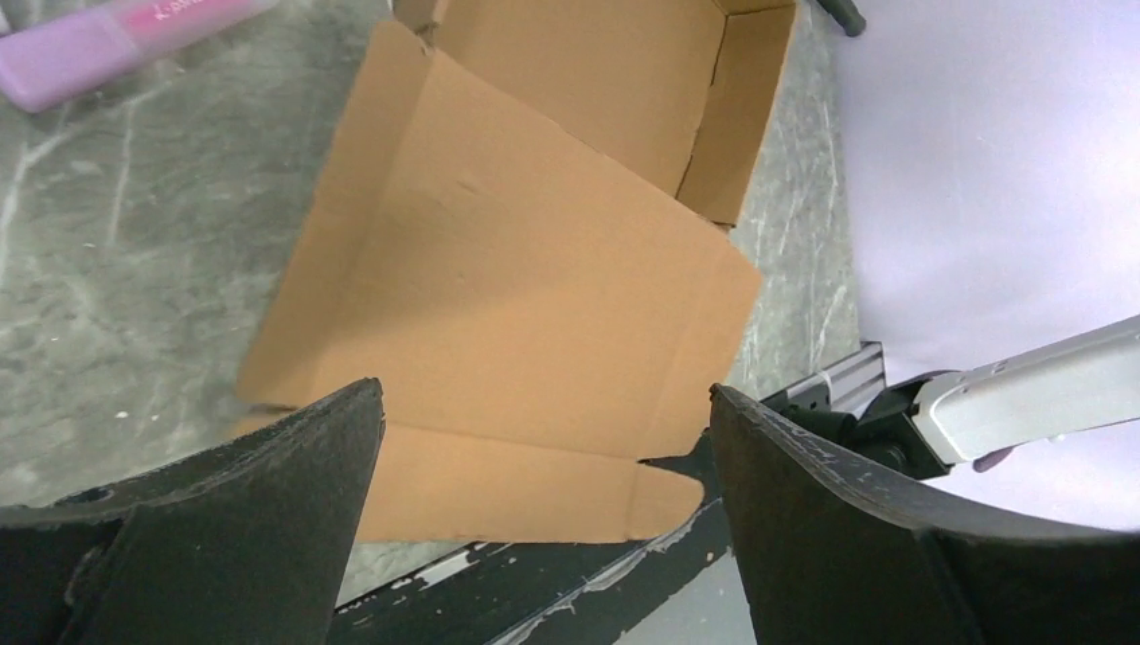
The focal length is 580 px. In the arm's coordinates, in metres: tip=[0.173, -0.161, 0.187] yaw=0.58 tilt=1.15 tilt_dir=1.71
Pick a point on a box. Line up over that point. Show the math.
Box: pixel (508, 281)
Going straight down, the gripper lands at: (296, 380)
Offset right in the image ≈ 0.083 m
Offset up in the image ≈ 0.052 m
Image right, in the arm's axes = (cos(yaw), sin(yaw)) = (cos(0.58), sin(0.58)) = (0.836, 0.548)
Image up, in the arm's axes = (-sin(yaw), cos(yaw)) = (-0.548, 0.836)
Move = offset right · image right + offset up · image up = 0.083 · (0.836, 0.548) + 0.052 · (-0.548, 0.836) = (0.041, 0.089) m
New position = tip + move = (0.173, -0.161) + (0.041, 0.089) = (0.214, -0.072) m
Length of the move = √(0.041² + 0.089²) = 0.098 m
Lined up before moving (within 0.02 m)? 0.098 ≥ 0.02, so no
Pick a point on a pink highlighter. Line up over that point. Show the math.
Pink highlighter: pixel (61, 57)
Going straight down, the gripper lands at: (296, 380)
Offset right in the image ≈ -0.094 m
Offset up in the image ≈ 0.117 m
Image right, in the arm's axes = (cos(yaw), sin(yaw)) = (cos(0.58), sin(0.58)) = (0.836, 0.548)
Image up, in the arm's axes = (-sin(yaw), cos(yaw)) = (-0.548, 0.836)
Move = offset right · image right + offset up · image up = -0.094 · (0.836, 0.548) + 0.117 · (-0.548, 0.836) = (-0.143, 0.046) m
New position = tip + move = (0.173, -0.161) + (-0.143, 0.046) = (0.030, -0.115) m
Length of the move = √((-0.143)² + 0.046²) = 0.150 m
Lined up before moving (within 0.02 m)? 0.150 ≥ 0.02, so no
